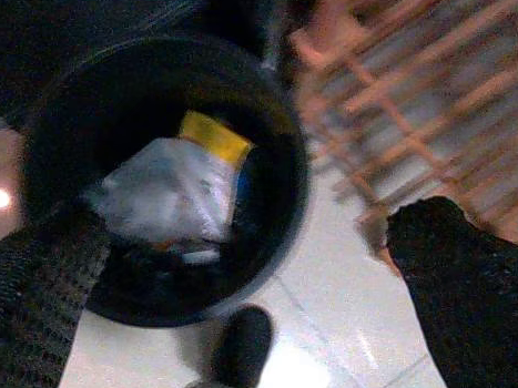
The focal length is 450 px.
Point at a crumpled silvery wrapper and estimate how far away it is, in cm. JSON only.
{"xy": [162, 193], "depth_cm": 50.5}
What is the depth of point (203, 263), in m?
0.50
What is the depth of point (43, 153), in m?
0.43
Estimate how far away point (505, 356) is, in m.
0.07
